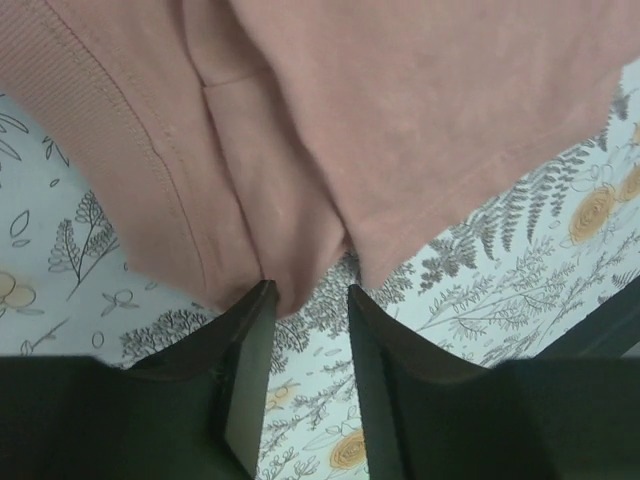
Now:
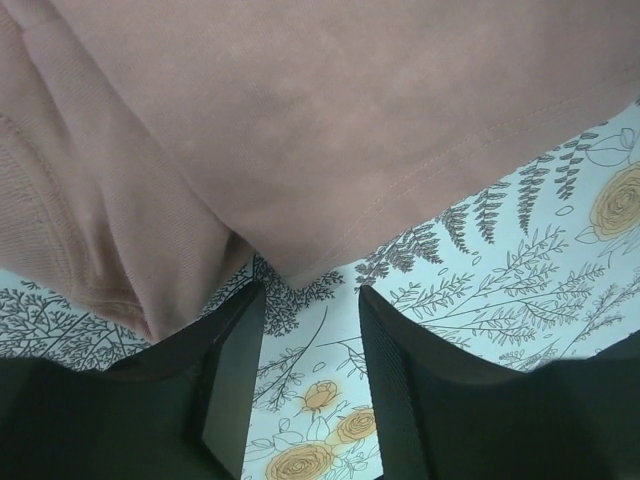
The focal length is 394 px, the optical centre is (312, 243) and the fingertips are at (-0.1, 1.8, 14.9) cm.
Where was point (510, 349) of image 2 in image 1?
[511, 333]
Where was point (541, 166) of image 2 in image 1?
[544, 193]
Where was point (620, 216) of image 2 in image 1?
[587, 227]
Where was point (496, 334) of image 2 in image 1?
[503, 322]
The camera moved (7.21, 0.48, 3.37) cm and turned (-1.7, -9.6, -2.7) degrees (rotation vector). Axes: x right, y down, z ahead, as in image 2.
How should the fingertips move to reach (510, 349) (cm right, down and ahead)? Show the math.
Same point in image 1: (511, 333)
Lens distortion: small
Without the rotation = (511, 333) rotated by (1.7, 9.6, 2.7) degrees = (596, 342)
Parallax in x = 596 − 510 = 86 px
Pixels from centre = 596 − 312 = 284 px
Depth = (focal length × move right − pixels from centre × move ahead) ÷ parallax = (394 × 7.21 − 284 × 3.37) ÷ 86 = (2840.74 − 957.08) ÷ 86 = 1883.66 ÷ 86 = 21.9 cm
Right of the camera ≈ 11.2 cm
Down from the camera ≈ 6.0 cm
From the fingertips = (right, down, depth) − fingertips = (11.2, 6.0, 21.9) − (-0.1, 1.8, 14.9) = (11.3, 4.2, 7.0) cm
Is that point where the fingertips would close? no
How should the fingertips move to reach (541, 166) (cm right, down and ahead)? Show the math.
Same point in image 1: (544, 193)
Lens distortion: small
Without the rotation = (544, 193) rotated by (1.7, 9.6, 2.7) degrees = (648, 188)
Parallax in x = 648 − 541 = 107 px
Pixels from centre = 648 − 312 = 336 px
Depth = (focal length × move right − pixels from centre × move ahead) ÷ parallax = (394 × 7.21 − 336 × 3.37) ÷ 107 = (2840.74 − 1132.32) ÷ 107 = 1708.42 ÷ 107 = 16.0 cm
Right of the camera = (x − centre x) × depth ÷ focal length = (541 − 312) × 16.0 ÷ 394 = 9.3 cm
Down from the camera = (y − centre y) × depth ÷ focal length = (166 − 243) × 16.0 ÷ 394 = -3.1 cm
From the fingertips = (right, down, depth) − fingertips = (9.3, -3.1, 16.0) − (-0.1, 1.8, 14.9) = (9.4, -4.9, 1.1) cm
Is that point where the fingertips would close? no
